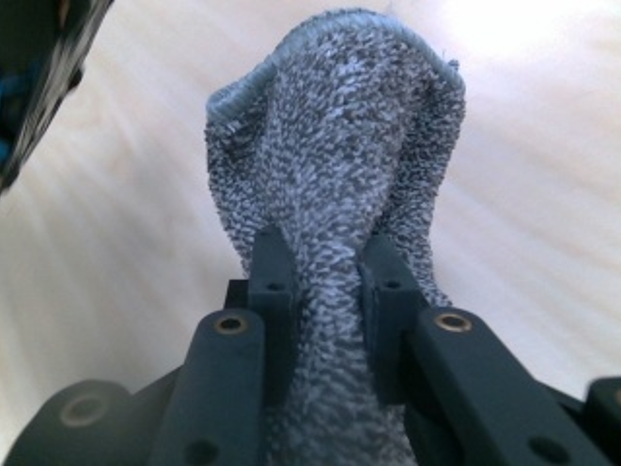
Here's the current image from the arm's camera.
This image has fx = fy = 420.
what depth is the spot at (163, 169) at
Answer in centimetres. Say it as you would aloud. Twenty-five centimetres
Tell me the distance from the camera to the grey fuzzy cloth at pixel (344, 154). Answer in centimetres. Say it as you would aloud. Nine centimetres
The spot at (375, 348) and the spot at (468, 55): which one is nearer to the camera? The spot at (375, 348)
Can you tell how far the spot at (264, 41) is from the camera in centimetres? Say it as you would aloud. Twenty-nine centimetres
